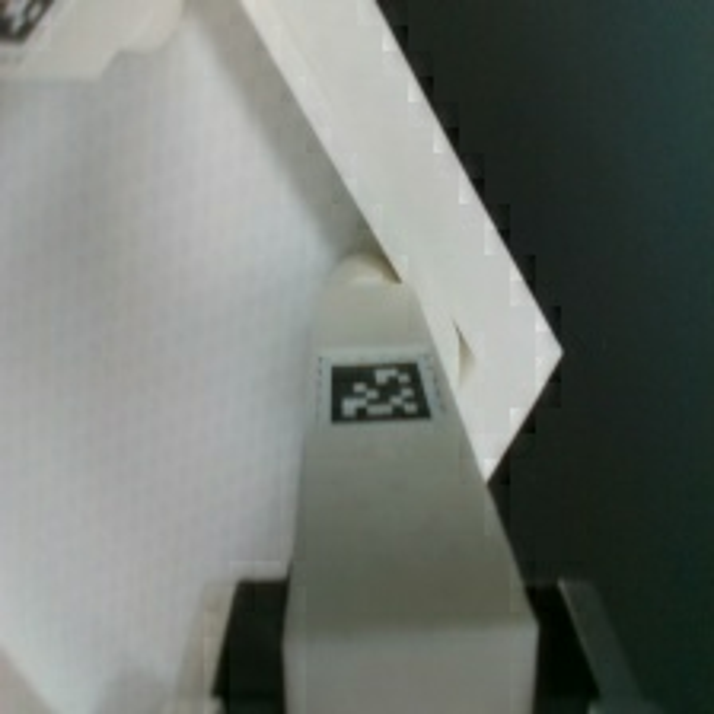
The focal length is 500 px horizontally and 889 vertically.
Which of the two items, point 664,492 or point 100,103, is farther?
point 664,492

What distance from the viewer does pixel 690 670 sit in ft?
0.717

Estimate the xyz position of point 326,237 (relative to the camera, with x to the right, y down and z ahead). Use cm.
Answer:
(-1.3, -2.3, 18.3)

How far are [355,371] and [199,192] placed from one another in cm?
9.9

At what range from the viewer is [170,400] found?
0.190m

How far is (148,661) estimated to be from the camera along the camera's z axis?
0.207 m

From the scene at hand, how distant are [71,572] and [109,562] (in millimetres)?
15

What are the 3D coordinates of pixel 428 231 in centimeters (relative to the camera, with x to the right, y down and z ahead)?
(2.1, -2.1, 15.8)

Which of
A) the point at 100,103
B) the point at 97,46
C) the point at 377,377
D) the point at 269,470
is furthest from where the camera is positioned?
the point at 269,470

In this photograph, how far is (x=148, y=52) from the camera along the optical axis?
17.0 cm

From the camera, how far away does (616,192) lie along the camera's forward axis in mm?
185

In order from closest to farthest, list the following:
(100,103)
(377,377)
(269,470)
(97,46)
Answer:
(377,377), (97,46), (100,103), (269,470)

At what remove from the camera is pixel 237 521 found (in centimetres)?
19.9

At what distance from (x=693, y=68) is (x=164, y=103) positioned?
0.611ft

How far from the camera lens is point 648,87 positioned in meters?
0.180

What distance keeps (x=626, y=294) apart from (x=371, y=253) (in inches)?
3.84

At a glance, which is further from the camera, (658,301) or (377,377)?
(658,301)

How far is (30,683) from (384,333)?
0.605 feet

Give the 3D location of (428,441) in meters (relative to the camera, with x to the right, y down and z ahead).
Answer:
(0.011, 0.009, 0.087)

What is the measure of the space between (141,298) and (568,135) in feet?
0.518

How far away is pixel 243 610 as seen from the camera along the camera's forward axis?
0.082m

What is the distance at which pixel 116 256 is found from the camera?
18.1cm

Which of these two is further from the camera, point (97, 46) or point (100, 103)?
point (100, 103)
